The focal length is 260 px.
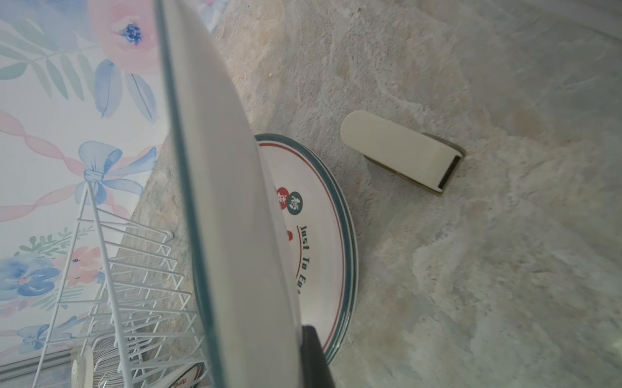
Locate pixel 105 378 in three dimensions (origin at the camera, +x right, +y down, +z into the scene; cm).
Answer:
(-29.2, 24.7, 34.9)

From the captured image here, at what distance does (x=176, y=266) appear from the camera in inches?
14.42

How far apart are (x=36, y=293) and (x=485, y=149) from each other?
2.823 ft

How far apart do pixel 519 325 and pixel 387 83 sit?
0.155 metres

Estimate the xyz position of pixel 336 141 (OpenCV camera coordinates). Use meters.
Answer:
(0.019, -0.040, 0.219)

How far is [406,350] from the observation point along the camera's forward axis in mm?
172

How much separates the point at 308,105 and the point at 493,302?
187 millimetres

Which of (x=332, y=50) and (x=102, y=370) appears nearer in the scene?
(x=332, y=50)

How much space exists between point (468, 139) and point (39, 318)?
3.133ft

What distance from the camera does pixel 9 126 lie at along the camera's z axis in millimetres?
333

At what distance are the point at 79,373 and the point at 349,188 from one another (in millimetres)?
464

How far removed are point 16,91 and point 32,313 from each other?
0.567 m

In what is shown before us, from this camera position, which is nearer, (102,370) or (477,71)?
(477,71)

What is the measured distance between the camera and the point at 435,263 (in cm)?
16.6

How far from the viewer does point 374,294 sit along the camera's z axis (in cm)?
18.7

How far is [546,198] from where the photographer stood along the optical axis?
14.0cm

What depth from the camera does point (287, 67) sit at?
0.262 m

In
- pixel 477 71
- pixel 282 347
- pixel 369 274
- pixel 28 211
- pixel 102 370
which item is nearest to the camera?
pixel 282 347

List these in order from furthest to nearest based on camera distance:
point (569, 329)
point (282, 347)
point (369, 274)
point (369, 274)
point (569, 329)
point (282, 347)

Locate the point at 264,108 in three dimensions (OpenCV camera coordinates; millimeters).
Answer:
(-51, -87, 279)

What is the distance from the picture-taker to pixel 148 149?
466 millimetres

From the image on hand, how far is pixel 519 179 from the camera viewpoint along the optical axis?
0.483ft
